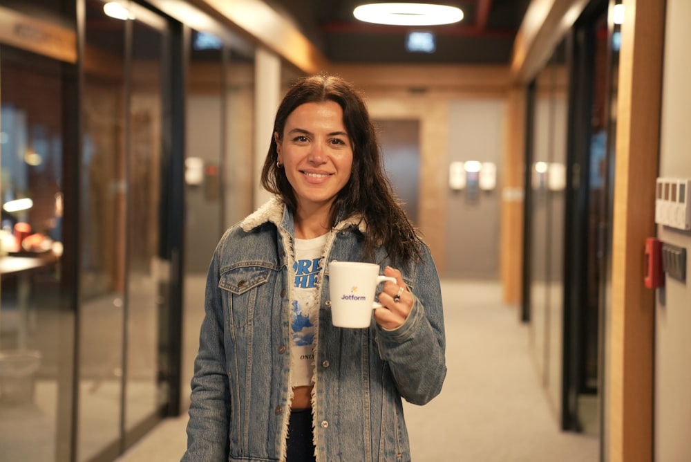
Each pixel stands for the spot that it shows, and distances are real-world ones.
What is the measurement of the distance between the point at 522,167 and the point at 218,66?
204 inches

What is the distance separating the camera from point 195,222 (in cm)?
607

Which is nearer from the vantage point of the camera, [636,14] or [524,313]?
[636,14]

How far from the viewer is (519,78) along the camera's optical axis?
10.8 metres

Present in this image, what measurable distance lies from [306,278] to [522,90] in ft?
33.0

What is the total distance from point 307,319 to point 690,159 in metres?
1.32

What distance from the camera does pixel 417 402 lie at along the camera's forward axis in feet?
6.02

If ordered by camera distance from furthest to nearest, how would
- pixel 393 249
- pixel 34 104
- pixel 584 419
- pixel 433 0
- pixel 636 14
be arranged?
pixel 433 0
pixel 584 419
pixel 34 104
pixel 636 14
pixel 393 249

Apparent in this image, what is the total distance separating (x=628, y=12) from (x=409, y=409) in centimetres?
361

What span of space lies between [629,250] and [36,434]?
8.79 ft

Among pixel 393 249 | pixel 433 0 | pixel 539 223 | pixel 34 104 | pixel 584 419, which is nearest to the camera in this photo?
pixel 393 249

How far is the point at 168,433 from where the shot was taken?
5301 millimetres

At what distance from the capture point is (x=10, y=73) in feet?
11.4

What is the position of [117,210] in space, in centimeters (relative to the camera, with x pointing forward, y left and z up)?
(479, 127, 11)

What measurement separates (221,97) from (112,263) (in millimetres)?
2090

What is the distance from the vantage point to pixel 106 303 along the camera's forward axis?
4.68 metres

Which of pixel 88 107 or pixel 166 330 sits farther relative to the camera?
pixel 166 330

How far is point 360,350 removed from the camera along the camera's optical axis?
6.01 feet

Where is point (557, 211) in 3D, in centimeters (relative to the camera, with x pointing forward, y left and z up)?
(633, -156, 14)

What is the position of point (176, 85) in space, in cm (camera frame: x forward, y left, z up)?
(561, 110, 95)

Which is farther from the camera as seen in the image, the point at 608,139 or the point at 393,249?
the point at 608,139

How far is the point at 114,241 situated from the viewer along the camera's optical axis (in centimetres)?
477

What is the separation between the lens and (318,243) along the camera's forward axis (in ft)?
6.31
